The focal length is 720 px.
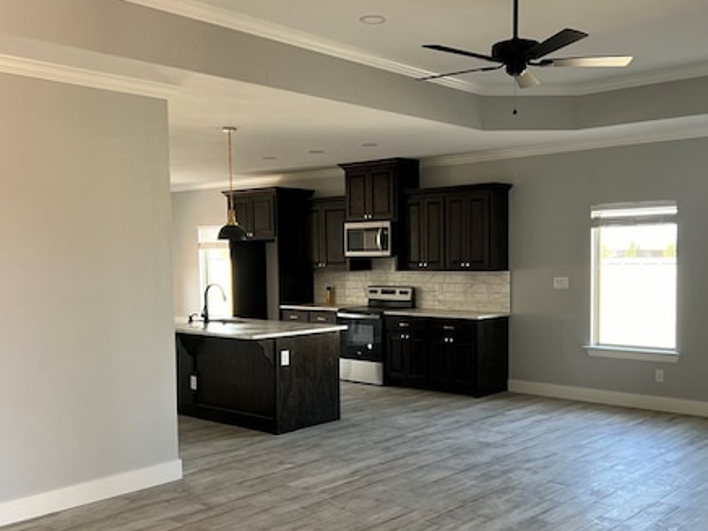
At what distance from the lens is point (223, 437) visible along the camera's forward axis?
618cm

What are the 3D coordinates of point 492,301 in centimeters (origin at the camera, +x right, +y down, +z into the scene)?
(160, 41, 816)

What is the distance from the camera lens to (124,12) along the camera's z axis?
426 centimetres

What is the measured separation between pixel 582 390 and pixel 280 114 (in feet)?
13.8

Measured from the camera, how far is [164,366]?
507 cm

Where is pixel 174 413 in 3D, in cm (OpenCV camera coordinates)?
(-126, 105, 514)

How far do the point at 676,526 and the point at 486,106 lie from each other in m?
4.11

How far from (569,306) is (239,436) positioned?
12.0ft

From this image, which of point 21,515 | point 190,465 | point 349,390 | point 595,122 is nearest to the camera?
point 21,515

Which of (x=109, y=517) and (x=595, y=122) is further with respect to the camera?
(x=595, y=122)

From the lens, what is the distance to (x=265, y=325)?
7024 millimetres

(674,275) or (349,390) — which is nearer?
(674,275)

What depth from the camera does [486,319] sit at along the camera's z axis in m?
7.72

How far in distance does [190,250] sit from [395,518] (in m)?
8.52

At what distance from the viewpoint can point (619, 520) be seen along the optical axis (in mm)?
3983

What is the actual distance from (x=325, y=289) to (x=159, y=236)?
202 inches

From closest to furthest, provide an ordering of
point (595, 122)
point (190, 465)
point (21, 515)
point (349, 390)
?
point (21, 515) → point (190, 465) → point (595, 122) → point (349, 390)

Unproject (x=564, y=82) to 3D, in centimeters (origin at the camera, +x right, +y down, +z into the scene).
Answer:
(188, -164, 641)

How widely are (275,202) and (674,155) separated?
5.21 meters

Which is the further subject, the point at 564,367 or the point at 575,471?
the point at 564,367

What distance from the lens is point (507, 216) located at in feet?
26.2

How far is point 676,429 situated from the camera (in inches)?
238

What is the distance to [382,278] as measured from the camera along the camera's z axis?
9314mm
